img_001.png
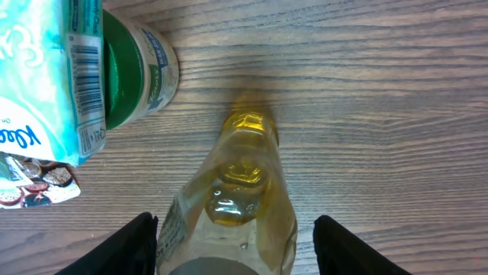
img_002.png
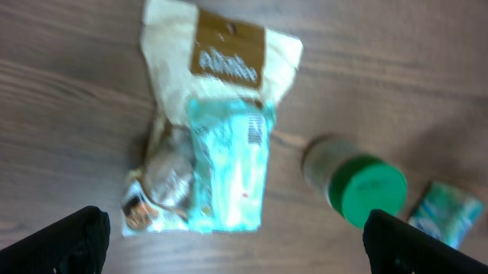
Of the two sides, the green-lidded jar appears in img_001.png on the left.
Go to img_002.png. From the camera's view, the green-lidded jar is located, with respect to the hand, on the right.
